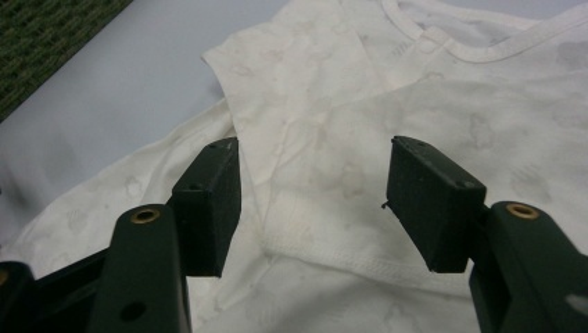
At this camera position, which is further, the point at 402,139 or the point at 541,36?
the point at 541,36

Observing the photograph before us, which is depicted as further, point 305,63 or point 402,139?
point 305,63

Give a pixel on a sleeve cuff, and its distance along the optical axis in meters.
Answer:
(326, 240), 0.144 meters

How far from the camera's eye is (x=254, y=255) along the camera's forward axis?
0.15 meters

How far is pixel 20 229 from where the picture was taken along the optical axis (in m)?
0.23

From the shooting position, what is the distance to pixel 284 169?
0.17 meters

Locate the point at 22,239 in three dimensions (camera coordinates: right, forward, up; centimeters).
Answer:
(-19.0, 21.0, -5.1)

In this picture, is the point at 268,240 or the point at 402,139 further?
the point at 268,240

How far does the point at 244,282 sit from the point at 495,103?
0.507 ft

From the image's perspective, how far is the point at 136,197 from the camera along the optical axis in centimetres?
20.8

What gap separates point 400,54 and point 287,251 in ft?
0.46

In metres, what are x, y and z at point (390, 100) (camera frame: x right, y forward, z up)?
(0.050, 0.155, 0.034)

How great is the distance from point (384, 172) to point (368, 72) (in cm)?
7.4

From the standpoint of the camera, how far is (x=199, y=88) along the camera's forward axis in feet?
0.80

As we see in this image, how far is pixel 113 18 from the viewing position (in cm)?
34.7

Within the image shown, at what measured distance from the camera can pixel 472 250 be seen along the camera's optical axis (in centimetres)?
7.7

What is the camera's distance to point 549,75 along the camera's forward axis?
0.503 feet

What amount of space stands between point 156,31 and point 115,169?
0.17 meters
